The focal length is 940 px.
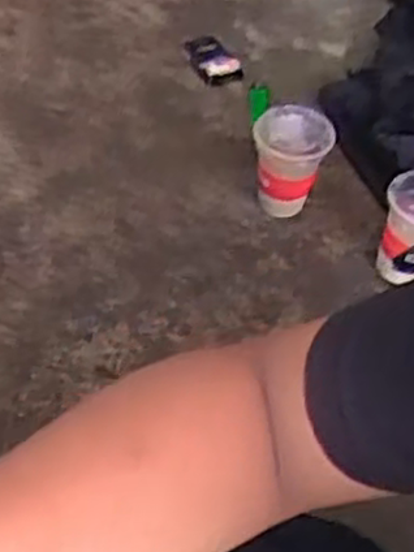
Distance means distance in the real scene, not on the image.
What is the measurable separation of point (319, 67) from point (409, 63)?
13.4 cm

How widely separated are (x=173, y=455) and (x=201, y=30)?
133.2 centimetres

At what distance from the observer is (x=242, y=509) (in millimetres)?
390

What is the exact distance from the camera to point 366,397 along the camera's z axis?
0.363 m

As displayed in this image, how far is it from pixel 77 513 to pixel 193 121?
1.070m

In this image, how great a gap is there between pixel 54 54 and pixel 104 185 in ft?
1.026

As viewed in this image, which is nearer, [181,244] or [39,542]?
[39,542]

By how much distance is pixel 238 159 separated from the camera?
1.307 metres

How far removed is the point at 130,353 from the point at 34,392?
4.54 inches

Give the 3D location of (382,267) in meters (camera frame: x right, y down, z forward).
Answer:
(0.207, -0.008, 1.162)

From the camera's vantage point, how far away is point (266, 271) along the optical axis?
3.775 ft

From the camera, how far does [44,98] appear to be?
1.375 meters

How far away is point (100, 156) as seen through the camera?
128.5 cm

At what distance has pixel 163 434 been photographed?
0.364 metres

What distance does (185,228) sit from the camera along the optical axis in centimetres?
118.5

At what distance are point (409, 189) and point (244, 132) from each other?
11.40 inches

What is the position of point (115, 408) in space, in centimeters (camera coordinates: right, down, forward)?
(-3.7, 5.3, 37.8)

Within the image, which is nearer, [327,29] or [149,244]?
[149,244]

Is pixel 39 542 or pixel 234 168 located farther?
pixel 234 168

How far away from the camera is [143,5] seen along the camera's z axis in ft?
5.483

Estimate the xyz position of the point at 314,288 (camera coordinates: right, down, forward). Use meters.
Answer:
(0.124, 0.016, 1.129)

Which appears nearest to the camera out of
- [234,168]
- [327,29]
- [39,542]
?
[39,542]

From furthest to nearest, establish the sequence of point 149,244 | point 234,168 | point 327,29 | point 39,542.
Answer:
1. point 327,29
2. point 234,168
3. point 149,244
4. point 39,542
